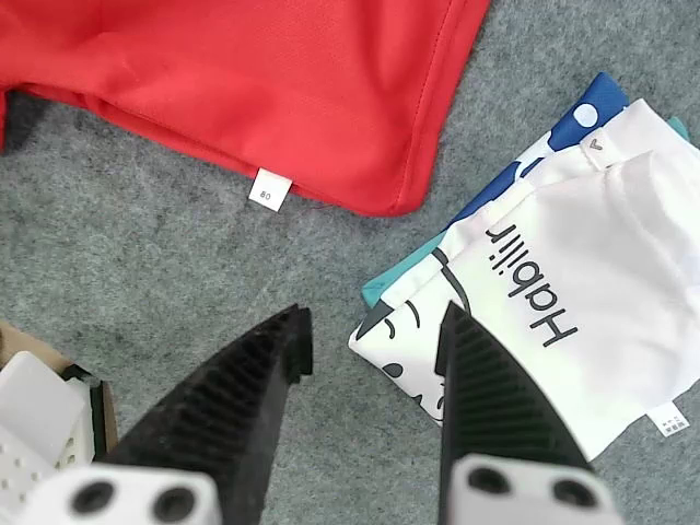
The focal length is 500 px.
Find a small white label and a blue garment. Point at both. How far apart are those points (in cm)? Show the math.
Small white label: at (270, 188), depth: about 22.8 cm
Blue garment: at (604, 98), depth: about 23.8 cm
Offset in the image plane: about 16.4 cm
Depth offset = 23.8 - 22.8 = 1.0 cm
Distance = sqrt(offset in the image plane^2 + depth offset^2) = sqrt(16.4^2 + 1.0^2) = 16.4 cm
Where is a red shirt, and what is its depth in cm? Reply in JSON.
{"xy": [326, 93], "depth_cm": 21.8}
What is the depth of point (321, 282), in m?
0.266
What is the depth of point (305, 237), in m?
0.256
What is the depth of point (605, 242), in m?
0.210
